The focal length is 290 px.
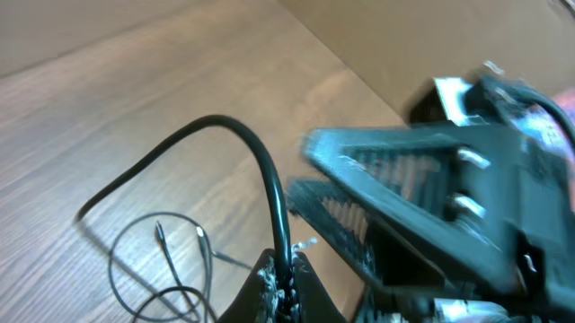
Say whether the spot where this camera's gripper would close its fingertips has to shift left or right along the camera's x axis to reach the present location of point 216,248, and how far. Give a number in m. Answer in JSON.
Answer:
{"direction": "left", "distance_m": 0.126}

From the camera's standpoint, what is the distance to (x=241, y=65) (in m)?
0.73

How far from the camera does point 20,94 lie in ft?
1.57

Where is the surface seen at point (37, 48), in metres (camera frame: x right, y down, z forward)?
(-0.454, -0.205, 0.522)

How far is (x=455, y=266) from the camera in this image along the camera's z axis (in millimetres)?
102

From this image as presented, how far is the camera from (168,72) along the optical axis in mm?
625

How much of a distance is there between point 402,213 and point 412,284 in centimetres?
5.4

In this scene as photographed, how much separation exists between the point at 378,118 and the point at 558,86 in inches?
16.54

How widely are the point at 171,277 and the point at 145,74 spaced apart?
406mm

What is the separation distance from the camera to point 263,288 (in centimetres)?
6.7

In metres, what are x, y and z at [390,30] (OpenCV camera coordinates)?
(0.281, -0.365, 0.800)

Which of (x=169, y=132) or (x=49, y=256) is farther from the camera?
(x=169, y=132)

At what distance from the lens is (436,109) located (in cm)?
18.1

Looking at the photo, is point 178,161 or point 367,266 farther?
point 178,161

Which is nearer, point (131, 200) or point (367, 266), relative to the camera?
point (367, 266)

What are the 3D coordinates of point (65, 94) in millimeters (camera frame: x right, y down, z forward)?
(-395, -119, 510)

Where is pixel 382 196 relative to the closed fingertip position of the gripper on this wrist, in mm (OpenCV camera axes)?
(36, -21, 15)

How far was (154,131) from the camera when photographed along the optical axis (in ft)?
1.82

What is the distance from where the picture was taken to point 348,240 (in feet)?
0.57

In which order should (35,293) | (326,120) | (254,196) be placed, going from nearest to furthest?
(35,293) → (254,196) → (326,120)

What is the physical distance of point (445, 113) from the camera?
0.17 metres

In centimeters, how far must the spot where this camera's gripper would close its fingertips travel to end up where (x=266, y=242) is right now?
48.2

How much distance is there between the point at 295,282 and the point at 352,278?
1.944ft

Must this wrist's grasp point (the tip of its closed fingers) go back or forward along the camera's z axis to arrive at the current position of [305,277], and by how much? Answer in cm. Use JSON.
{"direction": "back", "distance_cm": 2.3}

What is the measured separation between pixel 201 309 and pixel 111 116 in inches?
14.78

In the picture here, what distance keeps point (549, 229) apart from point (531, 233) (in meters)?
0.01

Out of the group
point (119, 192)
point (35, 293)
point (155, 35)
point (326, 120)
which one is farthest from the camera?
point (326, 120)
